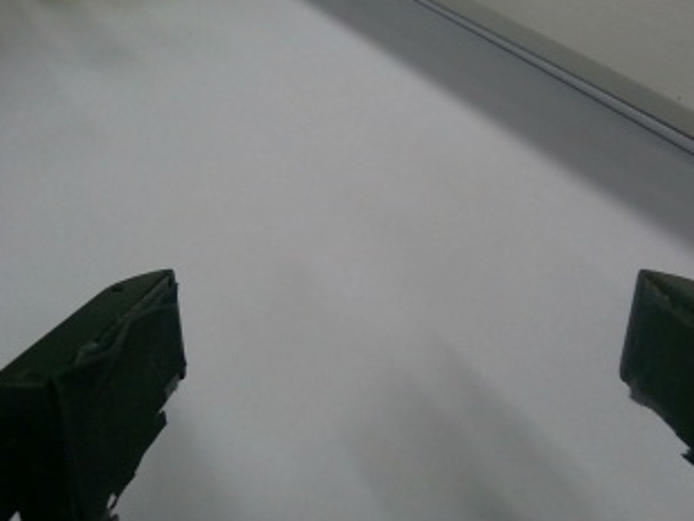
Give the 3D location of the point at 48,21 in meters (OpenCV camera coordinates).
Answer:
(-0.164, -0.131, 0.270)

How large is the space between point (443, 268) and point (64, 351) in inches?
4.79

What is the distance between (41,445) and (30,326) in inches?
4.88

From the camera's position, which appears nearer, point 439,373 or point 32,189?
point 439,373

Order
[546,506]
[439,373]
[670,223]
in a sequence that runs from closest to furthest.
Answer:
1. [546,506]
2. [439,373]
3. [670,223]

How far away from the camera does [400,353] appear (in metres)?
0.149

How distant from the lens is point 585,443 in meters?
0.130

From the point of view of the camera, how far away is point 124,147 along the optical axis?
21.0 cm

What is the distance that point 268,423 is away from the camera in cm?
14.0

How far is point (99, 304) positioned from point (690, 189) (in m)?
0.193

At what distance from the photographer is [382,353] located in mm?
149

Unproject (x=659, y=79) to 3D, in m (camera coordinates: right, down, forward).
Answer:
(0.120, -0.069, 0.183)

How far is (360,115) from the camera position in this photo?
0.209 metres

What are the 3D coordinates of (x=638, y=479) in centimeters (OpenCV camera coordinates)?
(7.6, 5.7, 12.4)

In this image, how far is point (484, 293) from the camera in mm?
158

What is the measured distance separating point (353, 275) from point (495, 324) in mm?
49

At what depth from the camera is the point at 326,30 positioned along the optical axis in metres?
0.246

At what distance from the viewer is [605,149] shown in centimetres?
18.7

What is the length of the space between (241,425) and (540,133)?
156mm

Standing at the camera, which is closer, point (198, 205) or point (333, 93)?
point (198, 205)

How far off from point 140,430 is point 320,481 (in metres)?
0.068

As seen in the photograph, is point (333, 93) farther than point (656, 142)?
Yes

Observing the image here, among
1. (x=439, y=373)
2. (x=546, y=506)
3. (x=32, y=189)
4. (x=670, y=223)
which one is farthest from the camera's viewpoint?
(x=32, y=189)
